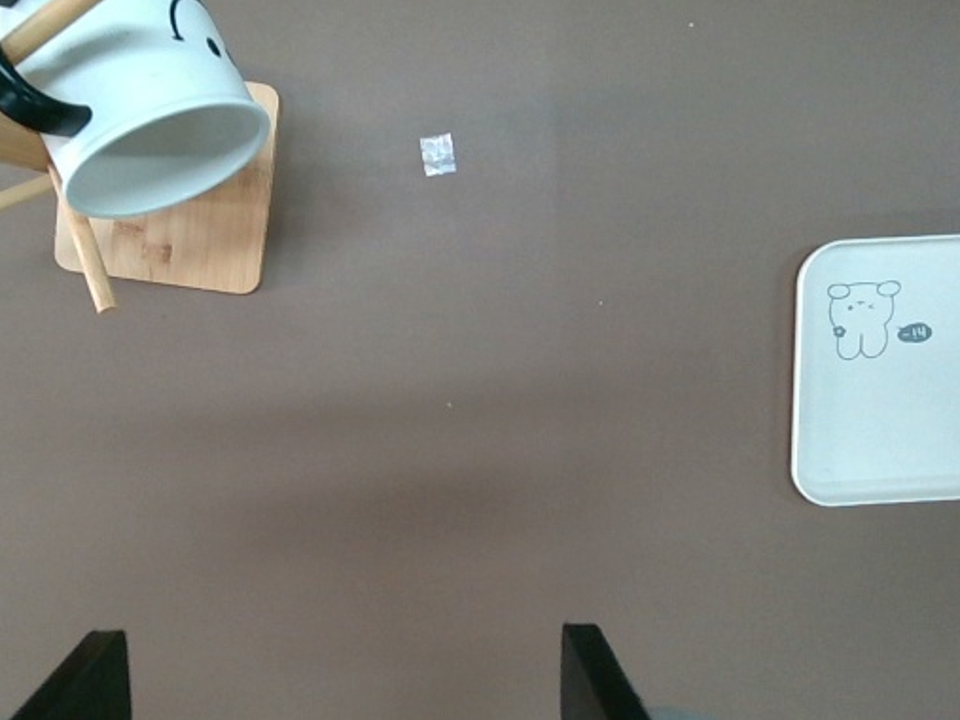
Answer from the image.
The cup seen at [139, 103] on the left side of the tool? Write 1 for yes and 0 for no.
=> 1
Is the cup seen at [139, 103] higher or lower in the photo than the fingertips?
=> The cup seen at [139, 103] is higher in the photo.
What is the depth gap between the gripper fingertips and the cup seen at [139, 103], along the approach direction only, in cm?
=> I'd say 13.0 centimeters.
